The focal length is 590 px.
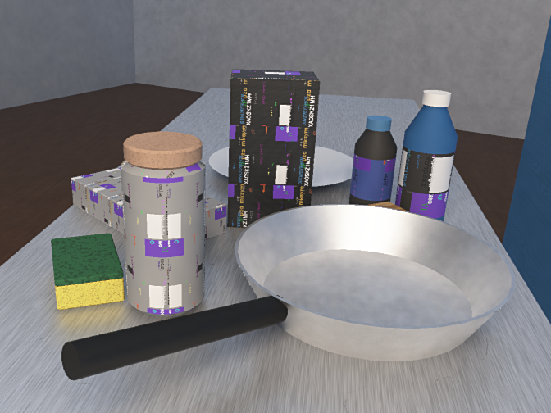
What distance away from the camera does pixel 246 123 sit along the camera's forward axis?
630mm

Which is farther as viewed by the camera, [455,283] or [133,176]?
[455,283]

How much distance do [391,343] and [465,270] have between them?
16.7 cm

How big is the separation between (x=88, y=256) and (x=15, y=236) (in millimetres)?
1739

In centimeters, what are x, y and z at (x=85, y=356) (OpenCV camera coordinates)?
(-10.6, 8.3, 32.2)

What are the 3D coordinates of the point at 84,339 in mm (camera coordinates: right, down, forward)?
(-109, 76, 330)

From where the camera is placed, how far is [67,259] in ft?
1.694

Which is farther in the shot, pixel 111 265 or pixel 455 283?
pixel 455 283

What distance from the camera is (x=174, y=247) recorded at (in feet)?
1.524

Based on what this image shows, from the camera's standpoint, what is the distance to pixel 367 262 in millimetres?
600

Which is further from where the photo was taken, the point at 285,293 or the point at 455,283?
the point at 455,283

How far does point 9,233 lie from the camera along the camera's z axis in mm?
2096

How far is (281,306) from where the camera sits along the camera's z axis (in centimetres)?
44.0

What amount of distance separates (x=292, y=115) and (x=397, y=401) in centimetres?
32.6

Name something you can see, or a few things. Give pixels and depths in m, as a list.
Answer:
- bottle [427, 158]: 0.664 m
- box [270, 142]: 0.639 m
- sponge [86, 271]: 0.497 m
- pan [335, 281]: 0.559 m

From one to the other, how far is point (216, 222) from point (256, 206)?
52 millimetres

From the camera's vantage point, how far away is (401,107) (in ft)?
4.469

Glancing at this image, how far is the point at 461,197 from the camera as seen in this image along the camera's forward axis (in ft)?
2.661
